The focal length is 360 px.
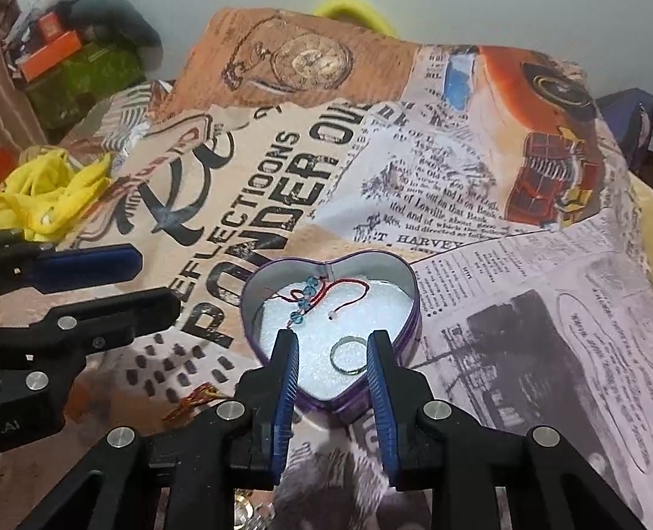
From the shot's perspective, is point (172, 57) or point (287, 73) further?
point (172, 57)

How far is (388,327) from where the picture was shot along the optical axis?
190 millimetres

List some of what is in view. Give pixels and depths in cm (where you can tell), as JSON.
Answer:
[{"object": "printed blanket", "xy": [514, 277], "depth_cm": 22.1}, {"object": "silver ring", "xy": [348, 357]}, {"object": "purple heart-shaped tin", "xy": [412, 318], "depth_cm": 18.3}]

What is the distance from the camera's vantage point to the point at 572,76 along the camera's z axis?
0.478 m

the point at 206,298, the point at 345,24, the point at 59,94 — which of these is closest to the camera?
the point at 206,298

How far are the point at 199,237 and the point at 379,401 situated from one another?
0.761 feet

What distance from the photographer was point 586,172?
12.48 inches

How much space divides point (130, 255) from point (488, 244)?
23.1 cm

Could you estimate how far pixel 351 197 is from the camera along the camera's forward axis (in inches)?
10.89

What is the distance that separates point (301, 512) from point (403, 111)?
0.404 metres

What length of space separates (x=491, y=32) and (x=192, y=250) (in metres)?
1.321

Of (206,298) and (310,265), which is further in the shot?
(206,298)

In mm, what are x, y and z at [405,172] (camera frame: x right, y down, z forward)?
(67, -78, 294)

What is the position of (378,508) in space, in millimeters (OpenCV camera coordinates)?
(24, 115, 141)

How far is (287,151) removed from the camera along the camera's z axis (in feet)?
1.060

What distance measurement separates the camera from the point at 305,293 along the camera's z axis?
0.216 meters

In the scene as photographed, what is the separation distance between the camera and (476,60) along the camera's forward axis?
0.552 m

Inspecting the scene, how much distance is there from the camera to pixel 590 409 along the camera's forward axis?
0.151 meters
